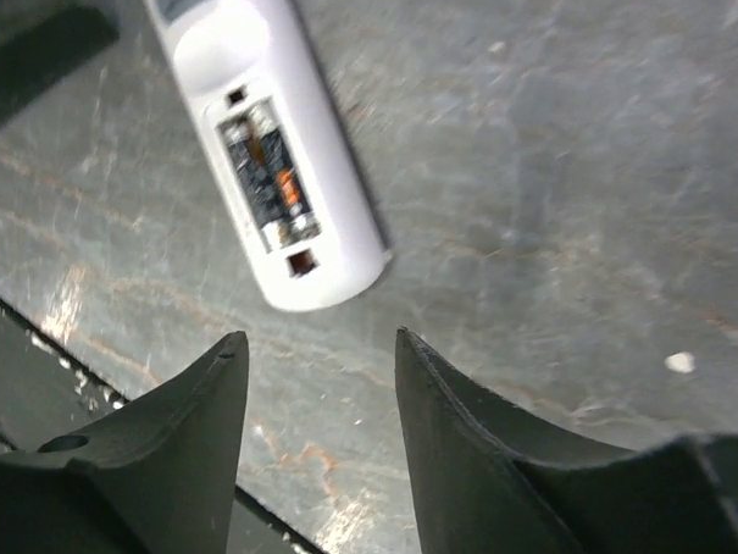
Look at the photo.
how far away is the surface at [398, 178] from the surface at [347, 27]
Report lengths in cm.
I'd say 5.1 centimetres.
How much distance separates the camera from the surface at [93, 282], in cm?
Close to 21.9 centimetres.
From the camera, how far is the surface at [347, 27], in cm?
Its depth is about 17.0 centimetres.
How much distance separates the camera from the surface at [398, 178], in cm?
Depth: 17.8 centimetres.
